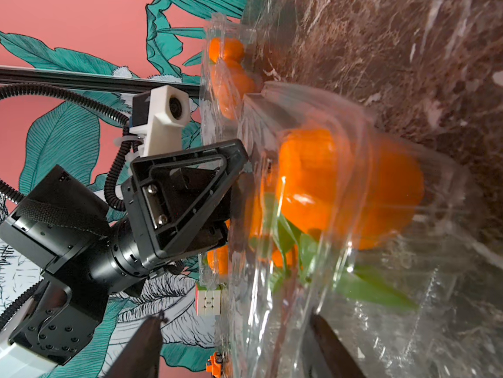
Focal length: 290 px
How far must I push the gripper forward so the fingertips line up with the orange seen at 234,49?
~438mm
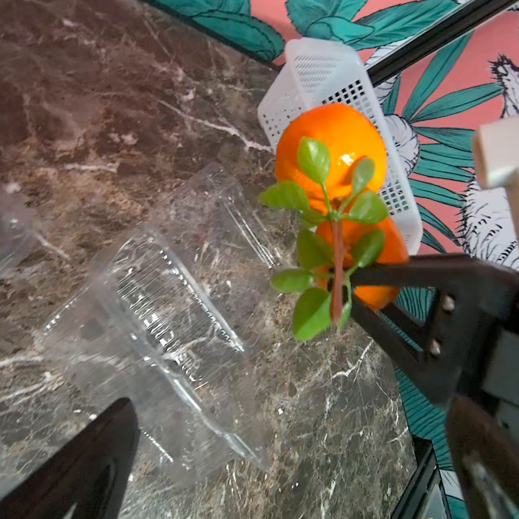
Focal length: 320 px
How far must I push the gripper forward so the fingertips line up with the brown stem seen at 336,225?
~86mm
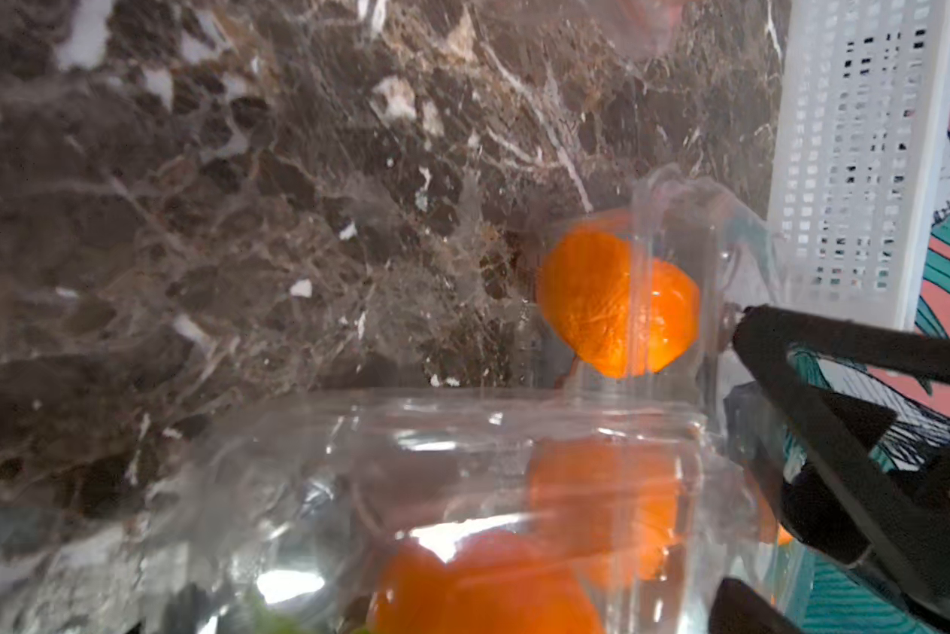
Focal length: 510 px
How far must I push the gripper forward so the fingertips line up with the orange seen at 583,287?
~91mm
